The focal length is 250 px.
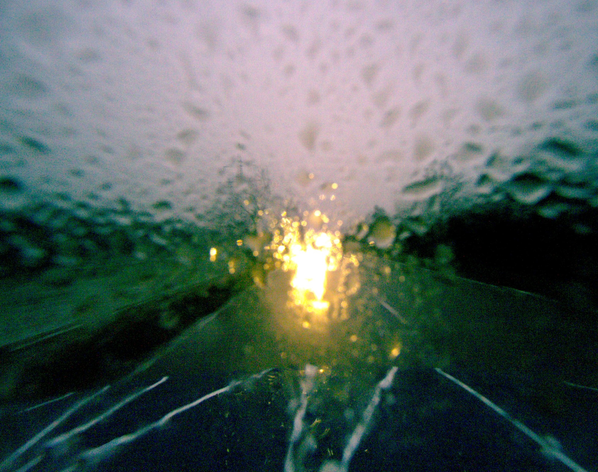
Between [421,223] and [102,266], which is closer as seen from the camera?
[421,223]

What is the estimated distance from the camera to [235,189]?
79.2 feet

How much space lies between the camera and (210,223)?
84.0ft

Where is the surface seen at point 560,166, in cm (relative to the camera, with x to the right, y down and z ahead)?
(1207, -319, 1075)

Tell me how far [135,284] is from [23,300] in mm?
8756

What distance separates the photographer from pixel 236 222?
24.4 m

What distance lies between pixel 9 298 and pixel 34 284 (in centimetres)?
1382

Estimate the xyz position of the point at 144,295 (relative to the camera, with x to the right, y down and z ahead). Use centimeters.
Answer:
(-1368, 537, 2253)

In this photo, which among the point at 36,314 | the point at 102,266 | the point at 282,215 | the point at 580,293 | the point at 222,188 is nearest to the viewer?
the point at 580,293

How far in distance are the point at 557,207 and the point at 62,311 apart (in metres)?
31.4

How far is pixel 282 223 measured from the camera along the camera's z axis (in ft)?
198

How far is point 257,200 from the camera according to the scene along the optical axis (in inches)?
937

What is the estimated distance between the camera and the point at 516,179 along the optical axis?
41.7 ft

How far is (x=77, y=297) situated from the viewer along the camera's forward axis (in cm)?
2382

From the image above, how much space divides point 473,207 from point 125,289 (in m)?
32.5

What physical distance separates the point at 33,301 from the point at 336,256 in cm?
2715

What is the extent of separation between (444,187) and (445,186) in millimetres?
2983

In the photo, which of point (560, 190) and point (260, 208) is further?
point (260, 208)

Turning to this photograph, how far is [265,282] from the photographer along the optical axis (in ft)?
34.5

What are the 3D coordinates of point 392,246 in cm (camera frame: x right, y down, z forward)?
(1318, 153, 3357)

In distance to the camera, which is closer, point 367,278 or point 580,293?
point 580,293

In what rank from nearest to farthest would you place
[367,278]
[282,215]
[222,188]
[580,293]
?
[580,293], [367,278], [222,188], [282,215]

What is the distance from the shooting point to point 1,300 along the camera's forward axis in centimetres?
2332
